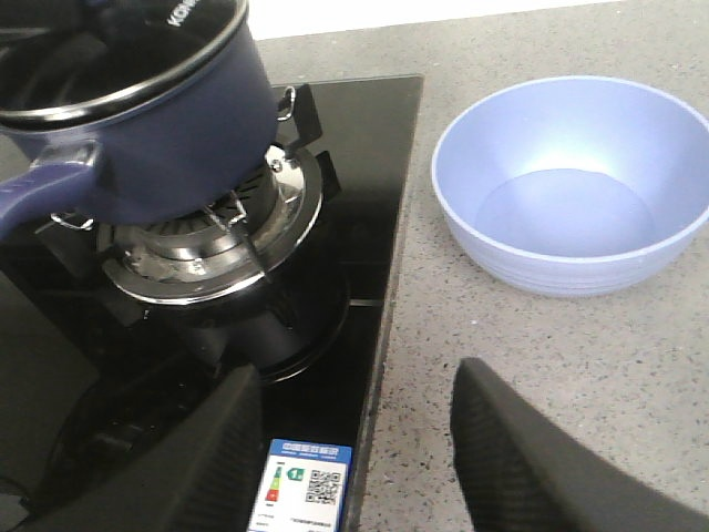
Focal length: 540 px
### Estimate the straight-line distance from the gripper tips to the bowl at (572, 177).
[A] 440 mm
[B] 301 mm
[B] 301 mm

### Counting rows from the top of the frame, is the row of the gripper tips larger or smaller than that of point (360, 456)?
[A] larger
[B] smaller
[B] smaller

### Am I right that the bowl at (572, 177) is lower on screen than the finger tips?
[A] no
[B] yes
[A] no

